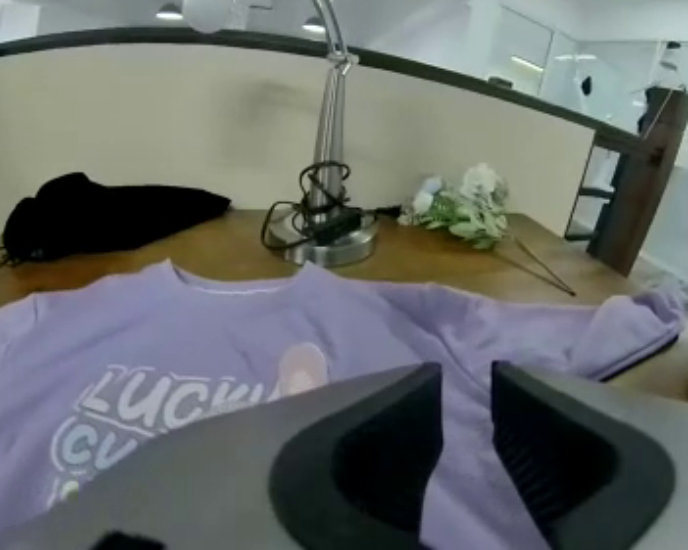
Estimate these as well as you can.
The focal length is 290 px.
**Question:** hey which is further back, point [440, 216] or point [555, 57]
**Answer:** point [555, 57]

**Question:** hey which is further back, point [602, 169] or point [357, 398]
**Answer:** point [602, 169]

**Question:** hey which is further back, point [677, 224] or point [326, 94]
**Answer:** point [677, 224]

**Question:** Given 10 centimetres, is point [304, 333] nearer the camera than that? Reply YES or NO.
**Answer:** NO

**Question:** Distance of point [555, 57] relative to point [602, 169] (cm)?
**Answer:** ~336.8 centimetres

